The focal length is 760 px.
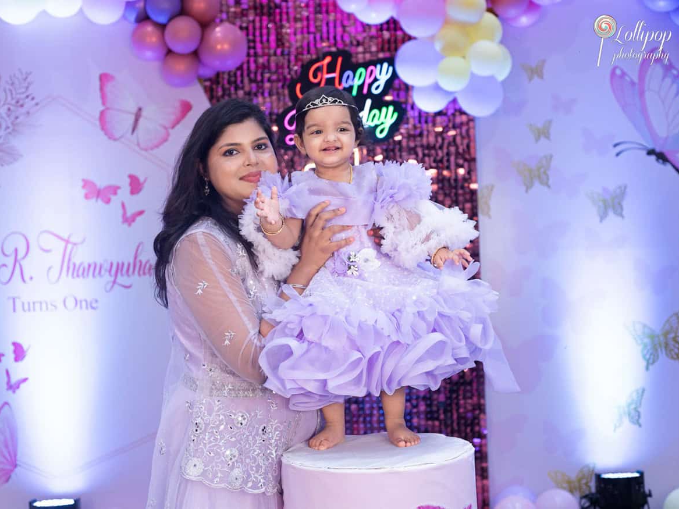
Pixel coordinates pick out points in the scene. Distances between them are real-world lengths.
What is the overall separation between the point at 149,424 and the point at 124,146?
1534 millimetres

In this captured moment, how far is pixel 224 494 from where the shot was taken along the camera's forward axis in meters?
2.02

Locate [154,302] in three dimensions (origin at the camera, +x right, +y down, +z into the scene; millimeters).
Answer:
(-1025, 264, 4198)

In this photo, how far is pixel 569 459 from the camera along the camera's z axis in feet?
13.6

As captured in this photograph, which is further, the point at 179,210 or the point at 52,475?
the point at 52,475

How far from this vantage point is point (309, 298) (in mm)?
1934

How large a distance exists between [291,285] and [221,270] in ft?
0.66

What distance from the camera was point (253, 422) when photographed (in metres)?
2.07

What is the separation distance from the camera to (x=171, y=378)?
7.44ft

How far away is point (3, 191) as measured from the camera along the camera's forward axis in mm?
4117

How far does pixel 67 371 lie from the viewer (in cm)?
410

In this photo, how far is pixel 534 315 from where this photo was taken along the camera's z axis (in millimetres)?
4165

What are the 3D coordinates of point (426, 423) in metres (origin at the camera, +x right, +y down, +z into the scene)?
(0.48, 0.93, 4.17)

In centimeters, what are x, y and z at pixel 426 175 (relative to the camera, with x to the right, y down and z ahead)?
(27, -24, 232)

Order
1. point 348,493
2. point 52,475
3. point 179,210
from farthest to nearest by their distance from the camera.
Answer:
point 52,475 > point 179,210 > point 348,493

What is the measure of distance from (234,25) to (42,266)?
5.47ft

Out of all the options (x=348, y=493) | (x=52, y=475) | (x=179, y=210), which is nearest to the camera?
(x=348, y=493)

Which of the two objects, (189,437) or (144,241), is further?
(144,241)

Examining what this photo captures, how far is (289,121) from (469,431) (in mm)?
1972

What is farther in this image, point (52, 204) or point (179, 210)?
point (52, 204)

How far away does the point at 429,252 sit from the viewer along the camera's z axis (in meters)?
2.18

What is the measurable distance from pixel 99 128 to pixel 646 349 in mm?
3240

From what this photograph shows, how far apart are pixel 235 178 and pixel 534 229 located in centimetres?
235
